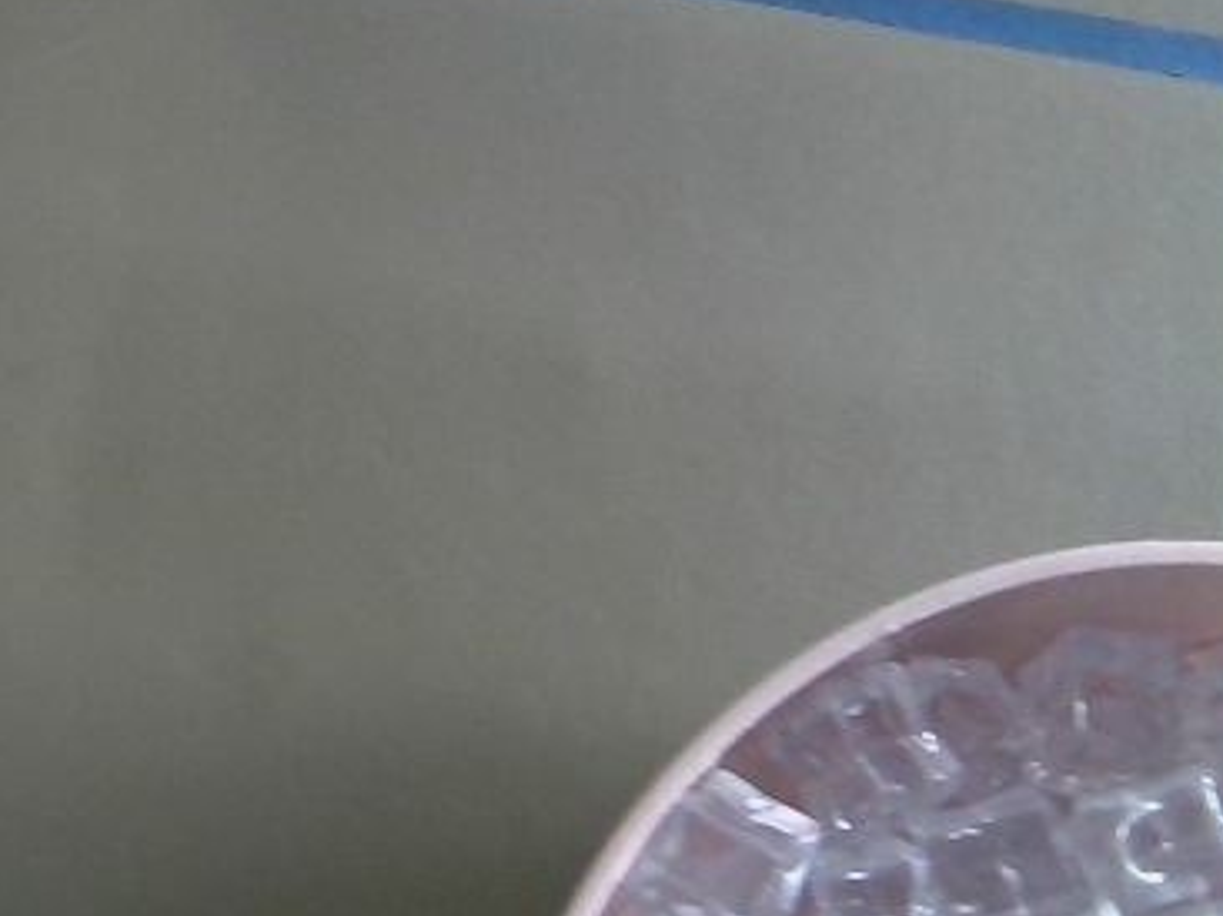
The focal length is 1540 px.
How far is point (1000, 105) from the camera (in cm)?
33.3
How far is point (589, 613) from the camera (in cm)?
32.3
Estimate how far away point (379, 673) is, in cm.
32.1
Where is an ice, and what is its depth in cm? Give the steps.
Location: (1104, 687)
Edges: (1041, 718), (1178, 687)
Size in pixels = sqrt((1178 - 1041)^2 + (718 - 687)^2) = 140 px
Physical size: about 2.3 cm
Distance = focal length * physical size / size in pixels = 1540 * 2.3 / 140 = 25.3 cm
